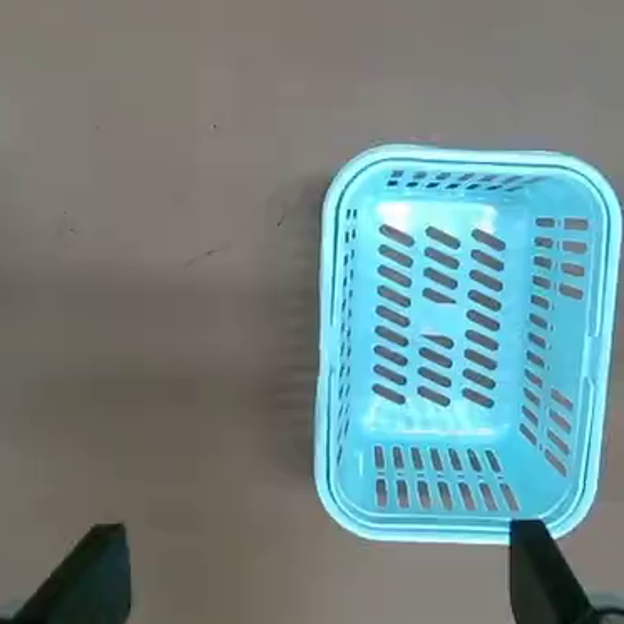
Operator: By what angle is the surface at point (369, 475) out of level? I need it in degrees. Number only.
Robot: 83
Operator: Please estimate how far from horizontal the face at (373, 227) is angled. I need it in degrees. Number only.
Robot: 11
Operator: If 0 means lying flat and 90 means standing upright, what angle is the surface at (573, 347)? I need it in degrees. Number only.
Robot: 86
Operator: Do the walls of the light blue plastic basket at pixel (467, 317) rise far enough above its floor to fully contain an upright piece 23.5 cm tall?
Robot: no
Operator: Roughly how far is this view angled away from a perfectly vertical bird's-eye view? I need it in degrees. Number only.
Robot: 8
